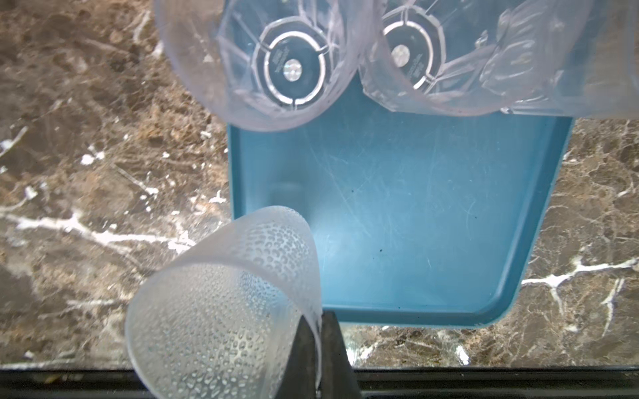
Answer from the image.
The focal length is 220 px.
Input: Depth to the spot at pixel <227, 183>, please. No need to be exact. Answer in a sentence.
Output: The range from the camera to the spot at pixel <227, 183> is 20 cm.
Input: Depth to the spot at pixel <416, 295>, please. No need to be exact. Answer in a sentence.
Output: The range from the camera to the spot at pixel <416, 295> is 23 cm.
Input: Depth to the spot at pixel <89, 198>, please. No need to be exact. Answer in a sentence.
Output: The range from the camera to the spot at pixel <89, 198> is 20 cm.
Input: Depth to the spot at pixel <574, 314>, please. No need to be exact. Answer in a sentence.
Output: The range from the camera to the spot at pixel <574, 314> is 24 cm.
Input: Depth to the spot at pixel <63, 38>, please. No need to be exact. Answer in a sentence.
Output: The range from the camera to the spot at pixel <63, 38> is 17 cm.
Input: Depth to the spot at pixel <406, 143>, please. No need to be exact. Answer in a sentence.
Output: The range from the camera to the spot at pixel <406, 143> is 19 cm.
